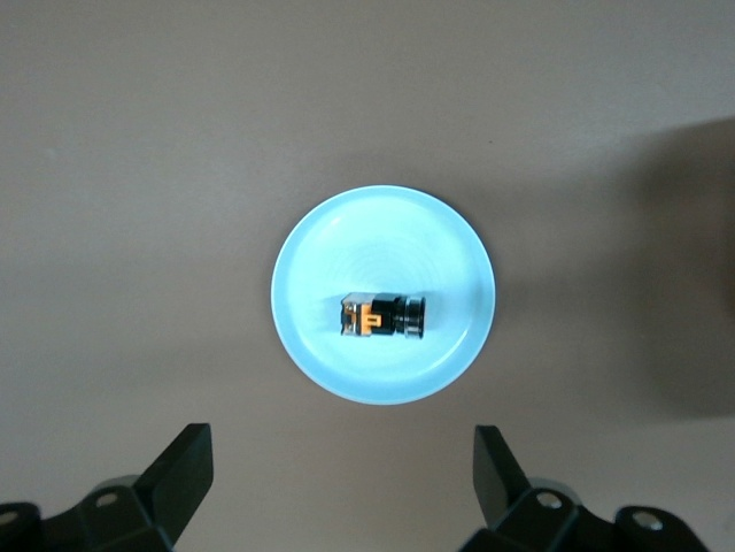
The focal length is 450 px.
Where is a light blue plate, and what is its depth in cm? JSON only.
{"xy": [373, 238], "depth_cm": 37.7}
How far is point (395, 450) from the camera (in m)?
0.42
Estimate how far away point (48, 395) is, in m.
0.42
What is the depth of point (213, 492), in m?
0.43
